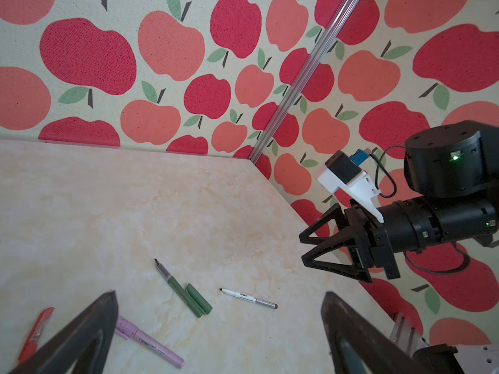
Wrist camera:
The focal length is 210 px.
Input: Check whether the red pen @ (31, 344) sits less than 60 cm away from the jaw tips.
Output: Yep.
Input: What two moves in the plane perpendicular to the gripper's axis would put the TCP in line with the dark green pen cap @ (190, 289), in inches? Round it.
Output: Left 2 in / down 10 in.
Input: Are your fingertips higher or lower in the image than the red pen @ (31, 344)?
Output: Higher.
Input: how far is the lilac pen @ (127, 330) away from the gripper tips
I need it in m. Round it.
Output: 0.27 m.
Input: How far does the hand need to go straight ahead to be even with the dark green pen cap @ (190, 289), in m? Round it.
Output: 0.19 m.
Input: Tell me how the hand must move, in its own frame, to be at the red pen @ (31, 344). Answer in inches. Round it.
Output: Left 8 in / down 7 in / forward 3 in.
